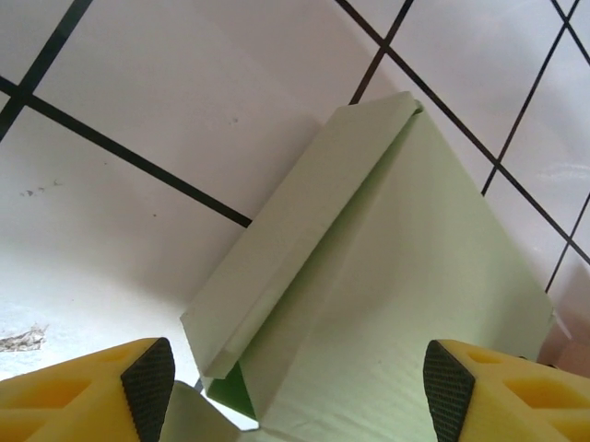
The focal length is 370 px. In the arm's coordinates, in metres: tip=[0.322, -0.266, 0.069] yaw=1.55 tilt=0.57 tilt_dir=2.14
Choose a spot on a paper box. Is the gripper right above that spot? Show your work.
Paper box: at (375, 255)
Going straight down, the gripper lands at: (278, 337)
Gap right in the image ≈ 0.032 m
Gap up in the image ≈ 0.021 m
Image right, in the arm's axes = (cos(yaw), sin(yaw)) = (cos(1.55), sin(1.55)) = (0.021, 1.000)
Image up, in the arm's axes = (-sin(yaw), cos(yaw)) = (-1.000, 0.021)
Move = gap right × image right + gap up × image up = 0.032 × (0.021, 1.000) + 0.021 × (-1.000, 0.021) = (-0.020, 0.032) m
Target = tip + move = (0.322, -0.266) + (-0.020, 0.032) = (0.302, -0.234) m
Distance to move = √((-0.020)² + 0.032²) = 0.038 m
Lined up (within 0.02 m)? 0.038 ≥ 0.02, so no
